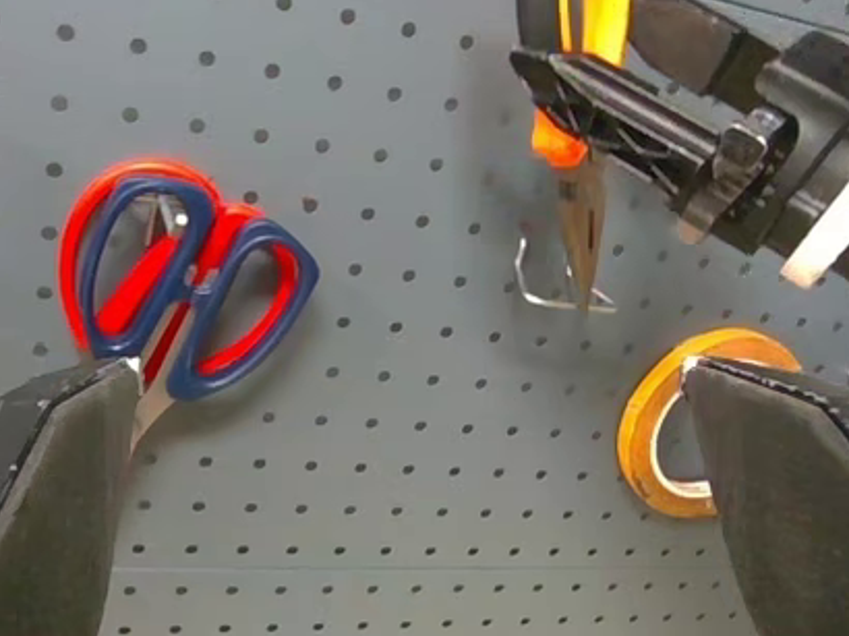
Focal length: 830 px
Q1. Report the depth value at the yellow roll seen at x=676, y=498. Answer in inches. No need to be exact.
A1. 17in.

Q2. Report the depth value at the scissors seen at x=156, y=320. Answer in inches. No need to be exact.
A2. 12in.

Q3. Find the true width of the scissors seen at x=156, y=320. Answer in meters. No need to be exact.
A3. 0.09m.

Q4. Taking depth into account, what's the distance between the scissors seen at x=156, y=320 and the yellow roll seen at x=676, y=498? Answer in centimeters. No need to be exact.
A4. 29cm.

